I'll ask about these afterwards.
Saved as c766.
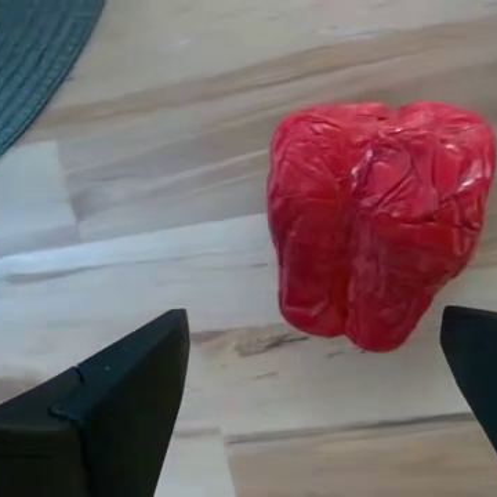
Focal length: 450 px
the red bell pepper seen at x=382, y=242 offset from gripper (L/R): right: 1.5 cm
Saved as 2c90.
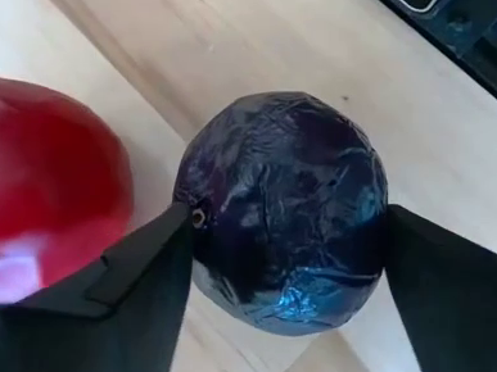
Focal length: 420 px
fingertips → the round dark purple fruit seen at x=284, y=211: 2.0 cm
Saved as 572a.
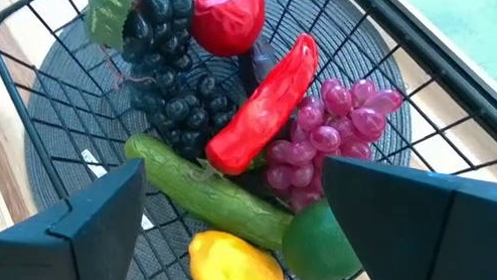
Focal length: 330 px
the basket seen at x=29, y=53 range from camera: 35.1 cm
